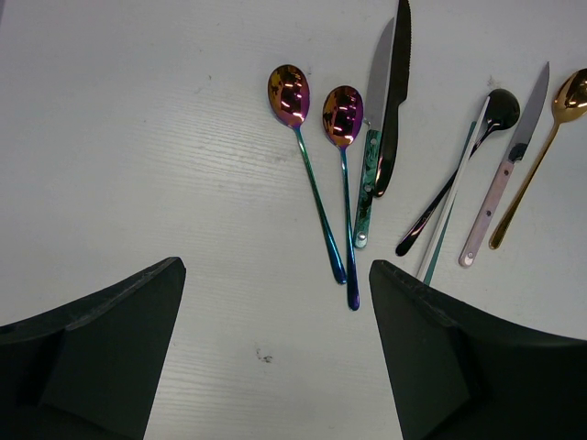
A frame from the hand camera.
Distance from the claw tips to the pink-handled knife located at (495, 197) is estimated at 29.5 cm.
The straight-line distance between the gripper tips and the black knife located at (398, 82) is 27.9 cm.
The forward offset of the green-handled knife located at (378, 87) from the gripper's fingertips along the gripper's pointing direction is 24.5 cm.
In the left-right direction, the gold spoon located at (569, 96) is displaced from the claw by 28.6 cm right.
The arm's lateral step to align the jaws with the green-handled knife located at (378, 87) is 9.1 cm right.
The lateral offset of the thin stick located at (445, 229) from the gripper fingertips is 15.7 cm right.
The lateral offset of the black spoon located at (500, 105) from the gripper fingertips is 21.3 cm right.
